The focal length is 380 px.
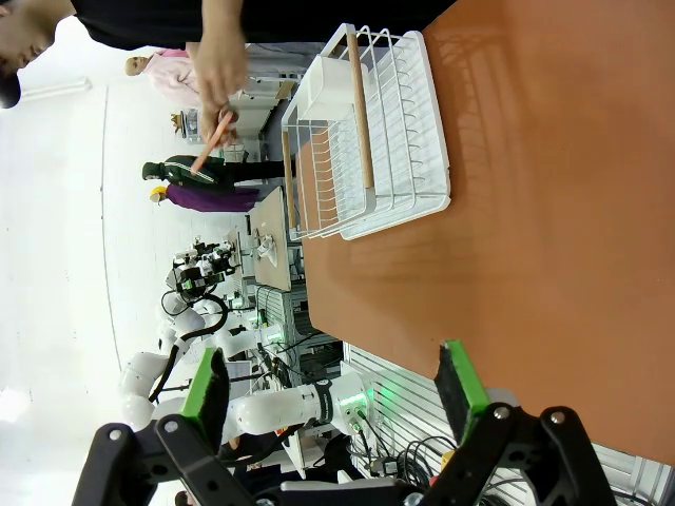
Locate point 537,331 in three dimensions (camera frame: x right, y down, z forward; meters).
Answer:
(0.249, 0.089, 0.428)

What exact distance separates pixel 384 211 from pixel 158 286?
3044 millimetres

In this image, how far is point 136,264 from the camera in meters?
3.161

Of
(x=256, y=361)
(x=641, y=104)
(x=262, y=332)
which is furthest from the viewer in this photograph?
(x=256, y=361)

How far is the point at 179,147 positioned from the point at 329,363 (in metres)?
2.498

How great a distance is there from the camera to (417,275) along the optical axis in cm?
70.4

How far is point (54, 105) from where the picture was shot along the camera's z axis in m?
2.899

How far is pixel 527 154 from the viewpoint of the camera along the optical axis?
1.363ft

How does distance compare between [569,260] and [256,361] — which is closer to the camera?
[569,260]

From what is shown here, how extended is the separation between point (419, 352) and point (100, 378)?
11.001 ft

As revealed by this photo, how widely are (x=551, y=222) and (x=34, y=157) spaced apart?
13.641 feet

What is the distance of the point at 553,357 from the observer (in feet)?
1.320

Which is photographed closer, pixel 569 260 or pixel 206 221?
pixel 569 260

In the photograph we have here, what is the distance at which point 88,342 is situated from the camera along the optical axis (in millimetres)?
2920

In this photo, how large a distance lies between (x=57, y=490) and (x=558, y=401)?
14.337ft

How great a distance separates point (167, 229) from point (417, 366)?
313.7 centimetres

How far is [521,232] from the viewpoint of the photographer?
0.444m

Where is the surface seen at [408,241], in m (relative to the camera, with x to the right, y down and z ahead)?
(0.135, -0.036, 0.725)

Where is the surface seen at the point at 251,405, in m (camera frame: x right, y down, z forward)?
(-0.231, 0.386, 0.951)

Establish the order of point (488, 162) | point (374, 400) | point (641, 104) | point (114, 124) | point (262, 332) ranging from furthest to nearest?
point (114, 124) > point (262, 332) > point (374, 400) > point (488, 162) > point (641, 104)

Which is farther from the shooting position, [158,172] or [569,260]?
[158,172]

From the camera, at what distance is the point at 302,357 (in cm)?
233.8

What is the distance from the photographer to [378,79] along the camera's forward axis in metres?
0.653
